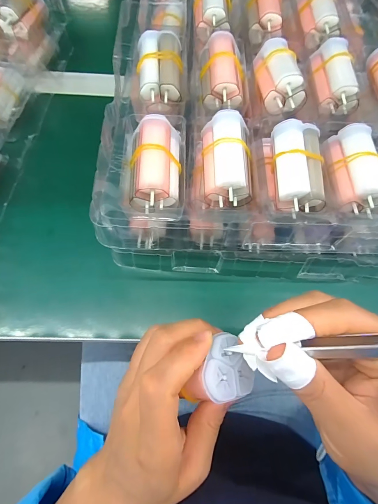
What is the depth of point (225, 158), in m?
0.20
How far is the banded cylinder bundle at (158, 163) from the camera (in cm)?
20.3
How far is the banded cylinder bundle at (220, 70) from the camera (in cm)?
24.6
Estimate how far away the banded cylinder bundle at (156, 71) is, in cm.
23.9
